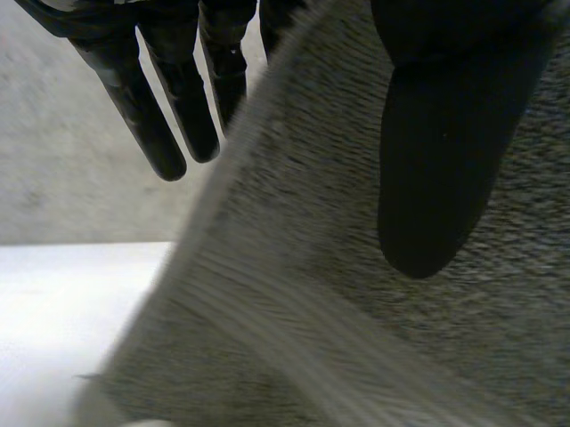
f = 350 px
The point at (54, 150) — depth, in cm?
54.7 centimetres
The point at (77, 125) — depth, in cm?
56.9 centimetres
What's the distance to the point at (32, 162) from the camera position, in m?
0.524 metres
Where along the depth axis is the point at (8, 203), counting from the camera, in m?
0.506 metres
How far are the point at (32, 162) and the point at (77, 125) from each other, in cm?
9.0 centimetres
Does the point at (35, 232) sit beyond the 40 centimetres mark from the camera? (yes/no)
yes
